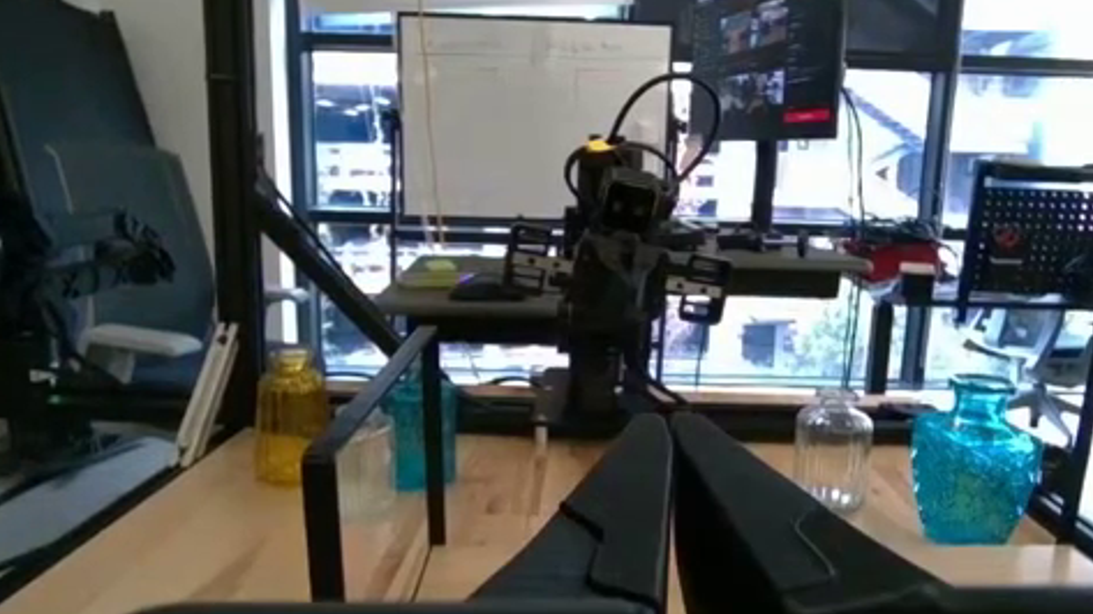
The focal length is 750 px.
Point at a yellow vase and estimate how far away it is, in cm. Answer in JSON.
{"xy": [294, 412], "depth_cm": 62.7}
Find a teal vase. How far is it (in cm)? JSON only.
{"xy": [978, 458], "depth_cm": 53.3}
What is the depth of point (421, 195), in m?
3.290
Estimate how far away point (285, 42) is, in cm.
340.5
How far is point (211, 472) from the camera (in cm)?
65.4
